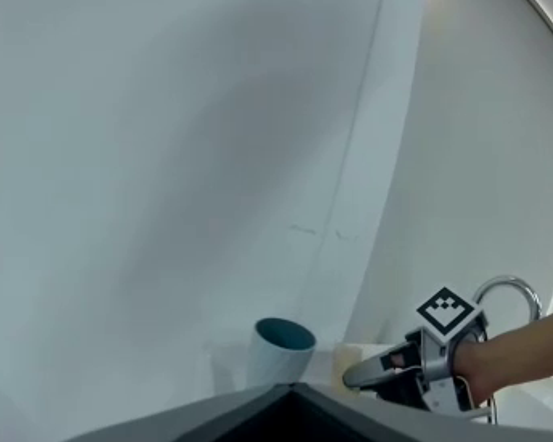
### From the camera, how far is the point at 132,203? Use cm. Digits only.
33.8

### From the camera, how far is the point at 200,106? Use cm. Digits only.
34.9

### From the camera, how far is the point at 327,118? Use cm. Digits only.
37.7

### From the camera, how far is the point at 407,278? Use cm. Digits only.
59.1

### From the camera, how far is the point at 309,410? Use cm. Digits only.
7.4

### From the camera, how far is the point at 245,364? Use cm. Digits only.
32.6

